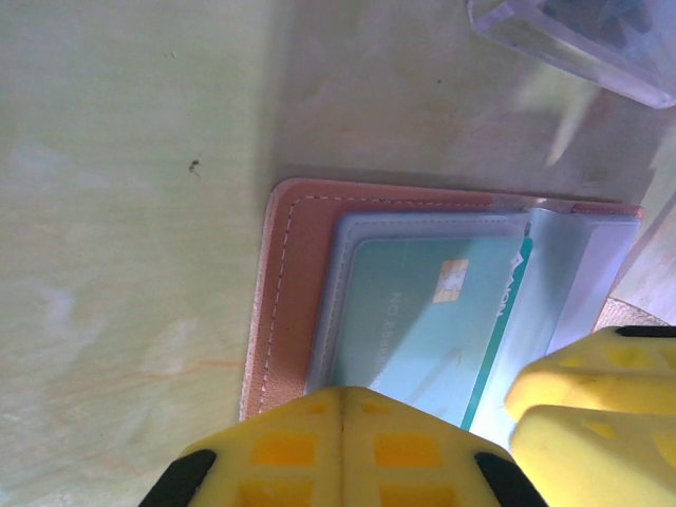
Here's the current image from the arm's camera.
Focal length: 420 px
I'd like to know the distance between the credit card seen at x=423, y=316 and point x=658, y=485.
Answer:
about 0.05 m
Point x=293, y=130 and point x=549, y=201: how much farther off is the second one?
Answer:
about 0.06 m
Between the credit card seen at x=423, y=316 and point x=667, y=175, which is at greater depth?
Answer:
point x=667, y=175
